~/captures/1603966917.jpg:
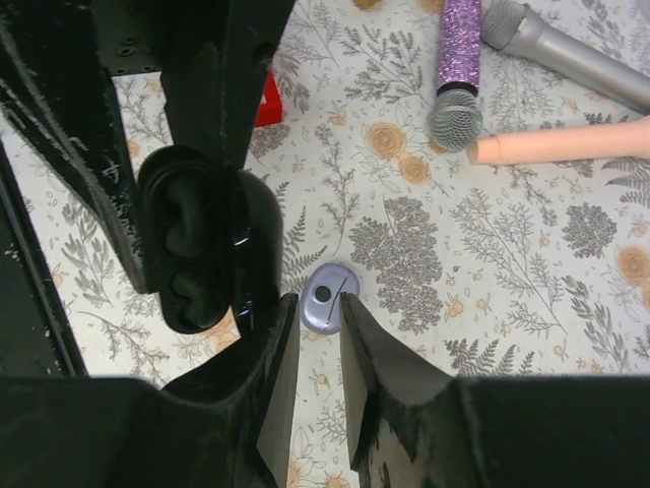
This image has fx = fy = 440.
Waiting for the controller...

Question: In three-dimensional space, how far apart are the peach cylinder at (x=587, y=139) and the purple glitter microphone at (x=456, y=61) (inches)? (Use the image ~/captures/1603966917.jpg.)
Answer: 6.0 in.

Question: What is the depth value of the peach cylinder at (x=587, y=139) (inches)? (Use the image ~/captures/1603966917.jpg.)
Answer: 17.3 in.

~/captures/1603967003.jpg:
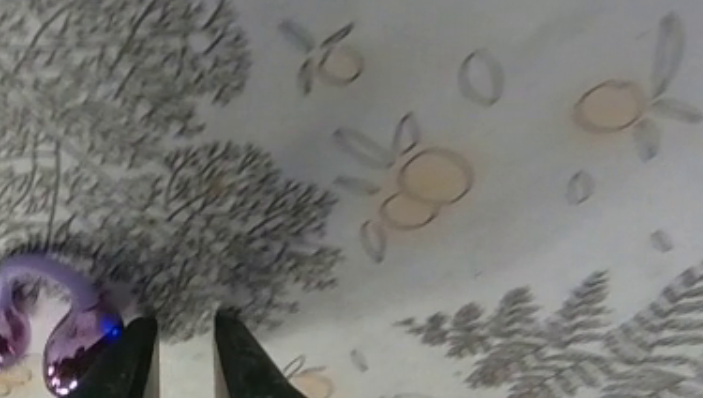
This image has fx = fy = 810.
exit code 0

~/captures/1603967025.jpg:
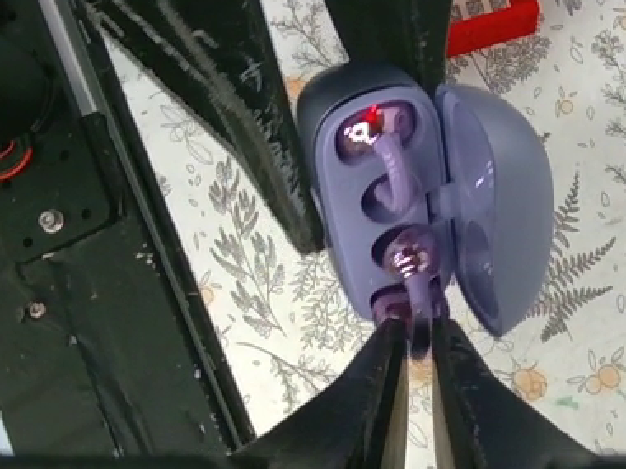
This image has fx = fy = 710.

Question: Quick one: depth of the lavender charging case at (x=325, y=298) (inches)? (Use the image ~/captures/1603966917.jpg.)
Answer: 14.8 in.

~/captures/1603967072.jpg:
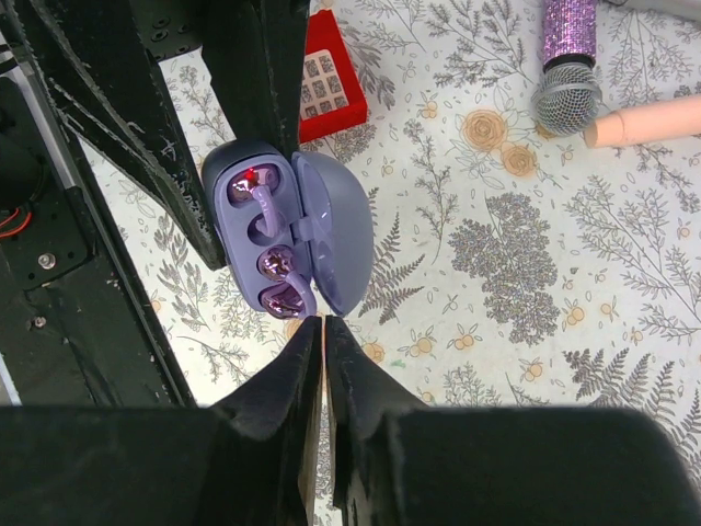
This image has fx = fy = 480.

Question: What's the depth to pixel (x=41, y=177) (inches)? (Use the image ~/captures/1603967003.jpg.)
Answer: 4.6 in.

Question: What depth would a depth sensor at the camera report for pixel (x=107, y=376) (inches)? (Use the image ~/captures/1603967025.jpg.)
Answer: 17.3 in.

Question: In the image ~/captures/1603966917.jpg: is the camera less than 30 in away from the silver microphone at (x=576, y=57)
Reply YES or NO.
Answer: YES.

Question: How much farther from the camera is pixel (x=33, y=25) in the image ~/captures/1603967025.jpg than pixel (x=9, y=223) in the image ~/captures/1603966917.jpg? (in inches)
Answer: 4.0 in.

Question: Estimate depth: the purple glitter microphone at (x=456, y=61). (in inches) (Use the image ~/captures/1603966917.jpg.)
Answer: 16.9 in.

